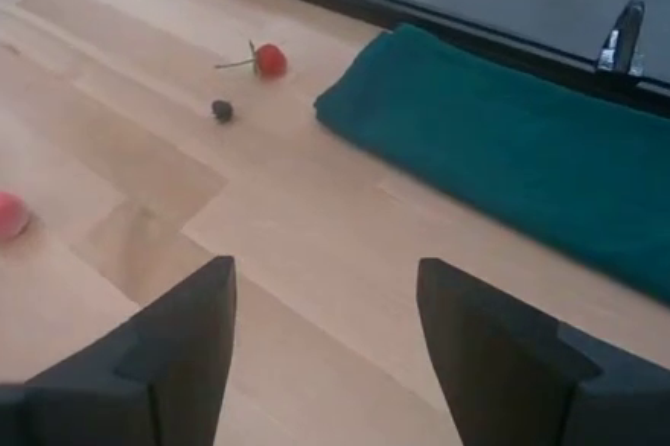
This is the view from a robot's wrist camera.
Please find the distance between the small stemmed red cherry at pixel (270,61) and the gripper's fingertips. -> ~29.4 cm
